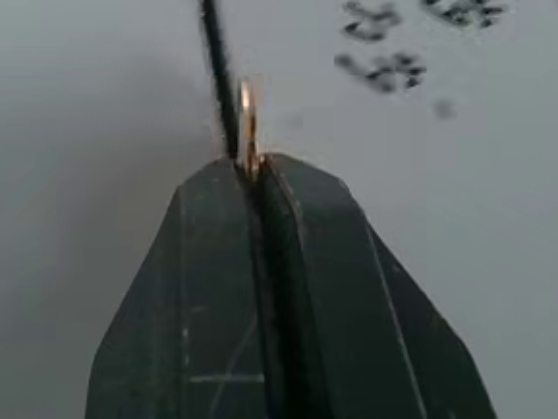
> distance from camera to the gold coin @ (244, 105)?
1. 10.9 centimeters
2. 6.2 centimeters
1. 10.9 centimeters
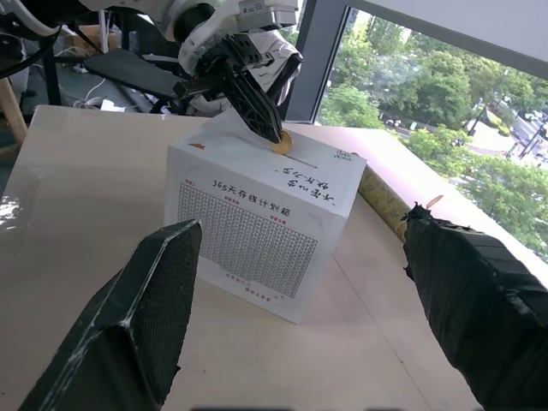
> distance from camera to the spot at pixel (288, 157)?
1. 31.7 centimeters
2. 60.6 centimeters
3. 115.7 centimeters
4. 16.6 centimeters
1. 31.7 centimeters
